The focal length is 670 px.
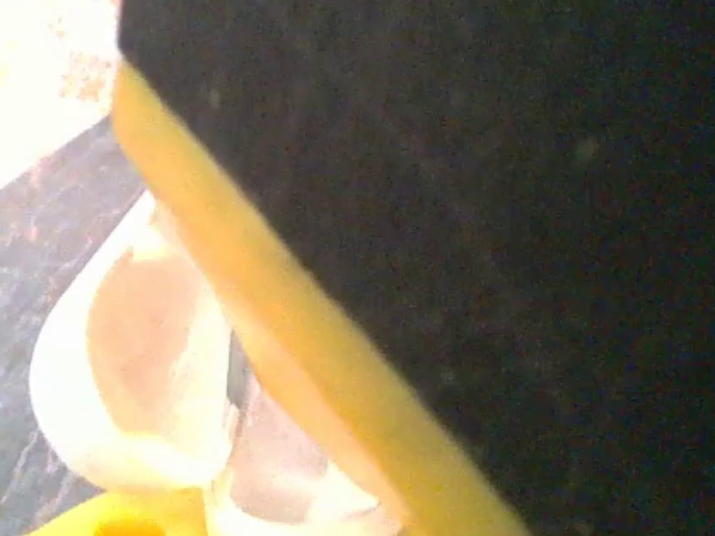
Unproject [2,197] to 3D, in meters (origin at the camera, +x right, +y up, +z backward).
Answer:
(-0.312, 0.062, -0.559)

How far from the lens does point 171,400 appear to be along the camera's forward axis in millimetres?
62

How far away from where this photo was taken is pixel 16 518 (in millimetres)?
360

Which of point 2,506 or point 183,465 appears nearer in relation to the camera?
point 183,465

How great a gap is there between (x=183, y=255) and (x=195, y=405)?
21 millimetres

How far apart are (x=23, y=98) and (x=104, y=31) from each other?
0.323 feet

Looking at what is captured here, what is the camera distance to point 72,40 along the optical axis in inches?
22.58

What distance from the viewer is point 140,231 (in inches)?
2.90

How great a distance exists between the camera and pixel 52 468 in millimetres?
377

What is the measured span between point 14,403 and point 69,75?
0.319 meters

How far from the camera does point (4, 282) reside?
486 mm

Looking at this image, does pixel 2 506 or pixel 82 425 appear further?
pixel 2 506

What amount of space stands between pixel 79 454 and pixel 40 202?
0.550 metres

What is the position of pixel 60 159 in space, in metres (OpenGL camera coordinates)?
(-0.269, 0.098, -0.580)

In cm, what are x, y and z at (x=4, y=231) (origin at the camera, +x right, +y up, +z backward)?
(-29.1, 3.0, -52.5)

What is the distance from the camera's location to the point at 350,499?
0.068 meters

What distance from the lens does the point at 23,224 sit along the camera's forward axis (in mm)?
528

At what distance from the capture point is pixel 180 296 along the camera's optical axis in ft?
0.245

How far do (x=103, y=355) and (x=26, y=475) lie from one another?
0.378 m
